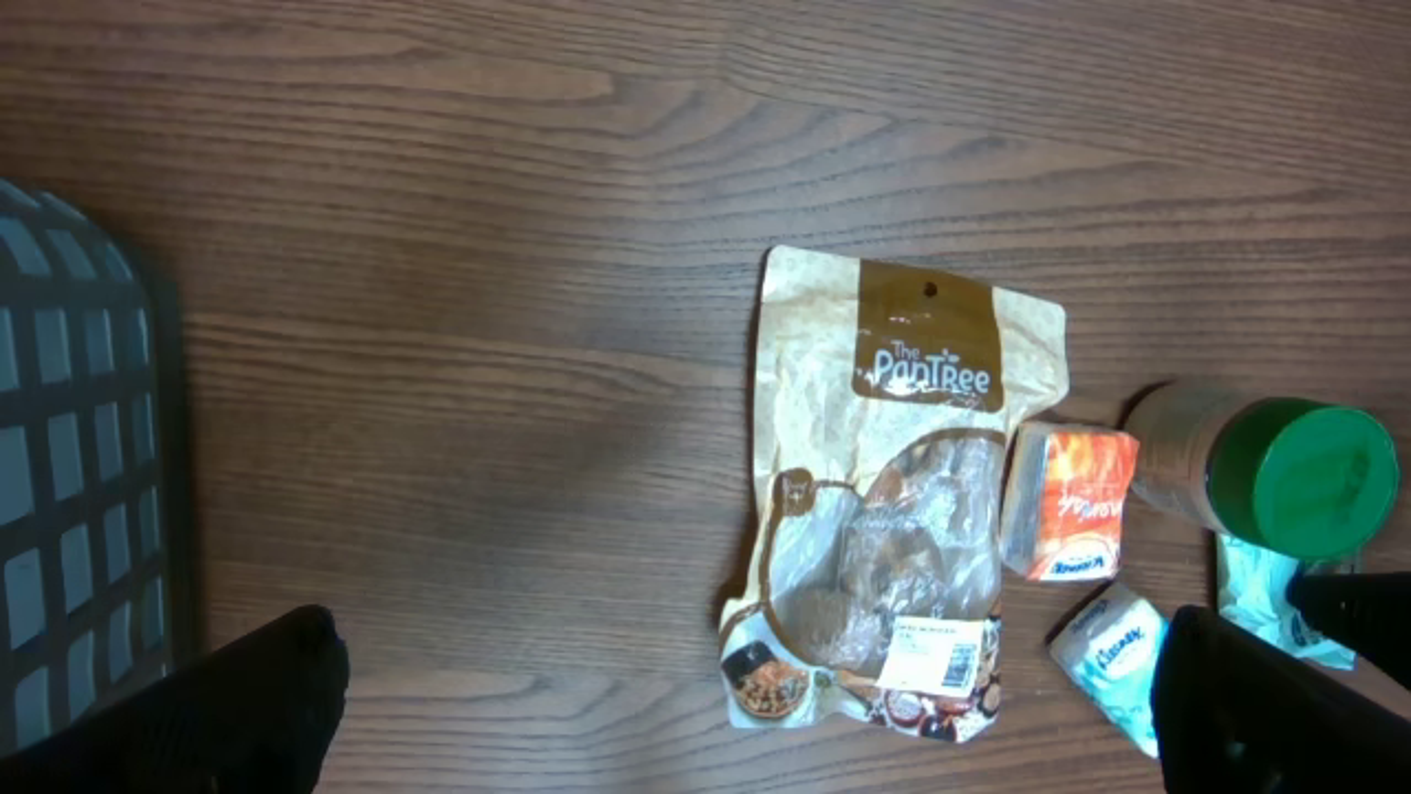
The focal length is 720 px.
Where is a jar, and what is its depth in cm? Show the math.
Position in the image: (1271, 466)
Edges: (1244, 538), (1272, 398)
Apparent size = sqrt((1272 - 1244)^2 + (538 - 398)^2) = 143 px
Actual size: about 6.1 cm
Distance from the camera = focal length * actual size / apparent size = 720 * 6.1 / 143 = 30.7 cm
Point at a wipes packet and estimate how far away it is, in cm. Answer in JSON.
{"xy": [1105, 649], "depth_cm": 35.6}
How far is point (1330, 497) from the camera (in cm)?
29.1
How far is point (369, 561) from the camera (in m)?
0.332
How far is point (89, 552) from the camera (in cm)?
23.4
